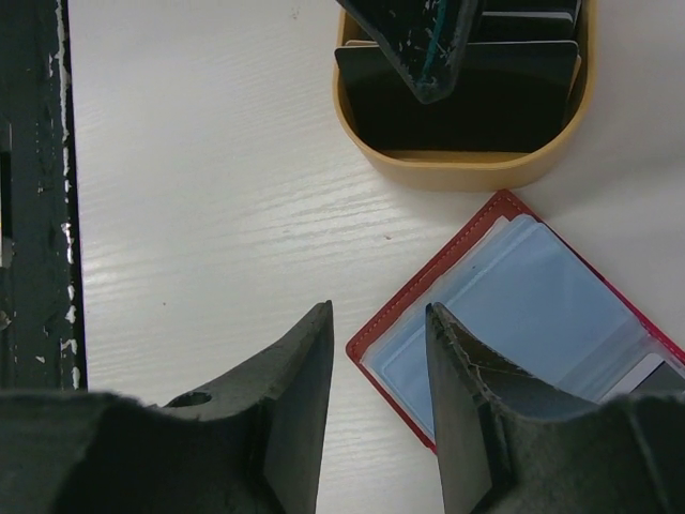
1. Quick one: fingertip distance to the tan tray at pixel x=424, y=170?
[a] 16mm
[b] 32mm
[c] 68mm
[c] 68mm
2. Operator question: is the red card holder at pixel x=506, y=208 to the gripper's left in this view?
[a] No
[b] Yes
[a] No
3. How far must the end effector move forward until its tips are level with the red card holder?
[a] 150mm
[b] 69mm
[b] 69mm
